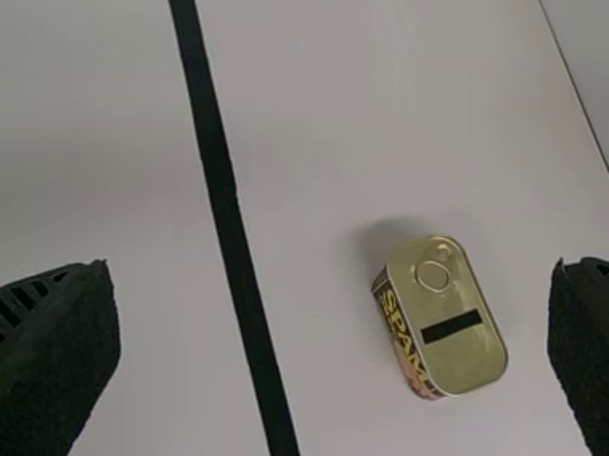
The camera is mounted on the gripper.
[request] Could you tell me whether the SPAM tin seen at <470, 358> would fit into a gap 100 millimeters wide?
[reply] yes
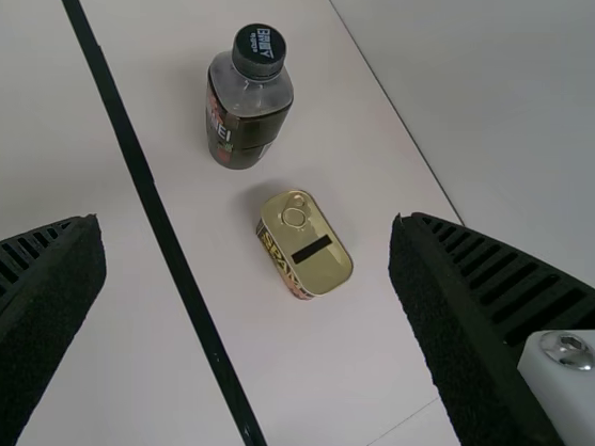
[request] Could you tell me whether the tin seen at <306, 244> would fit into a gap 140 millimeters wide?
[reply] yes
